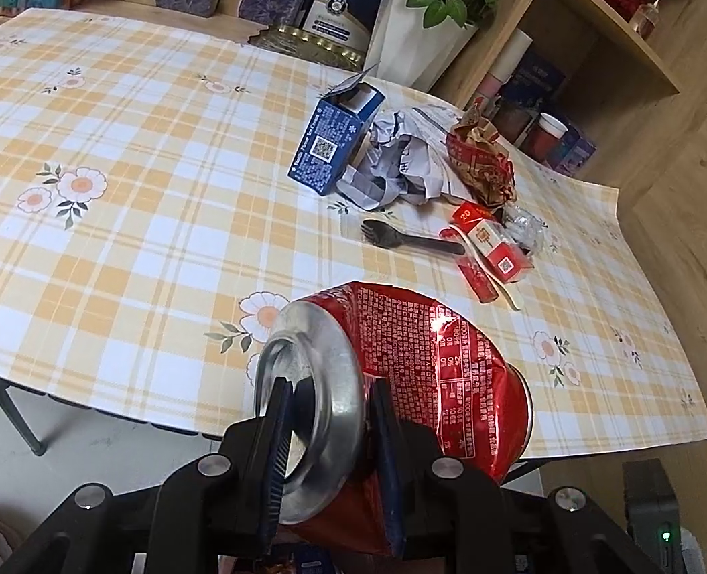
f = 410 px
Give the depth of point x=293, y=573 relative to the camera.
(A) 1.019 meters
(B) 0.468 meters
(C) 0.215 meters
Answer:
(B) 0.468 meters
Point x=484, y=496 closer than 0.03 meters to the lens?
(A) No
(B) Yes
Answer:
(A) No
distance camera point x=170, y=506
(A) 0.060 meters
(B) 0.095 meters
Answer:
(A) 0.060 meters
How far are point x=498, y=18 and point x=110, y=302 from each other?
(A) 0.693 meters
(B) 6.569 meters
(C) 1.467 meters
(D) 3.104 meters
Answer:
(A) 0.693 meters
